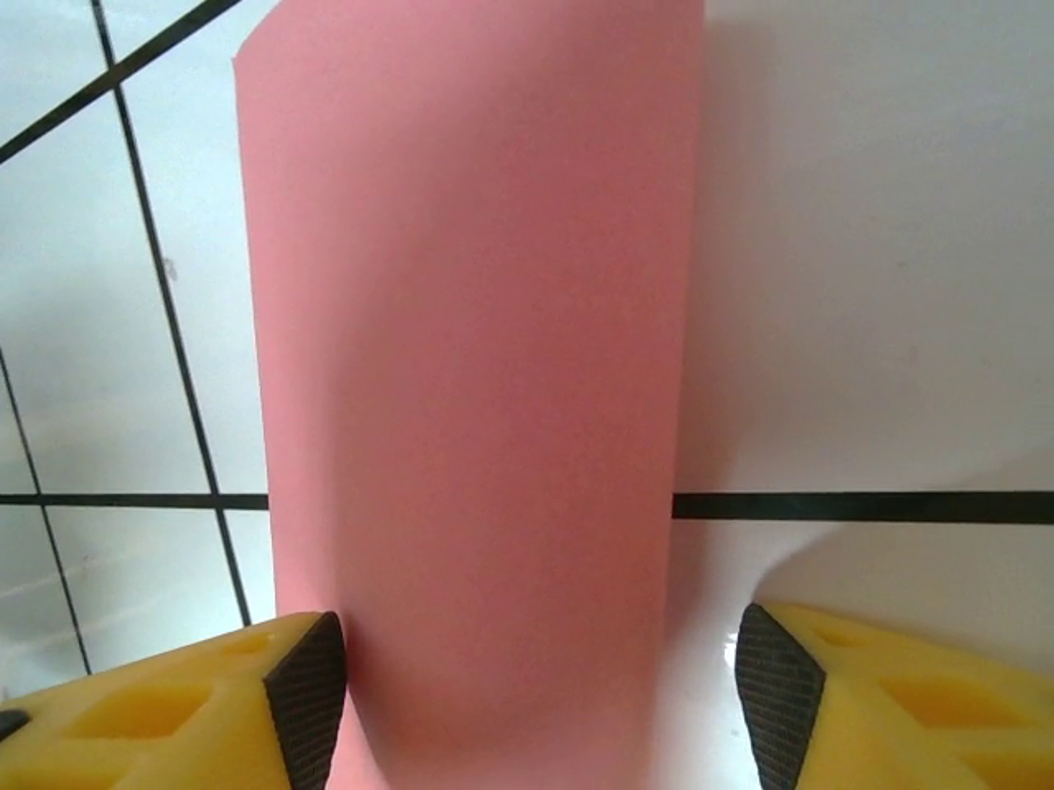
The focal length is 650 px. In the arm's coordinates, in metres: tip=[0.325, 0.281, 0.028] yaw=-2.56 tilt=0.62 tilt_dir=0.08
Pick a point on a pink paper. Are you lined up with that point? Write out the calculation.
Pink paper: pixel (470, 168)
Going straight down, the gripper lands at: (540, 641)
Error right in the picture: about -0.006 m
Error up in the picture: about 0.065 m
Picture right, in the arm's axes = (cos(yaw), sin(yaw)) = (cos(-2.56), sin(-2.56)) = (-0.836, -0.549)
Picture up, in the arm's axes = (-sin(yaw), cos(yaw)) = (0.549, -0.836)
Move = error right * picture right + error up * picture up = -0.006 * (-0.836, -0.549) + 0.065 * (0.549, -0.836) = (0.041, -0.051) m
New position = tip + move = (0.325, 0.281) + (0.041, -0.051) = (0.366, 0.230) m
Distance to move = sqrt(0.041^2 + (-0.051)^2) = 0.065 m
Lined up (within 0.02 m)? 0.065 >= 0.02, so no
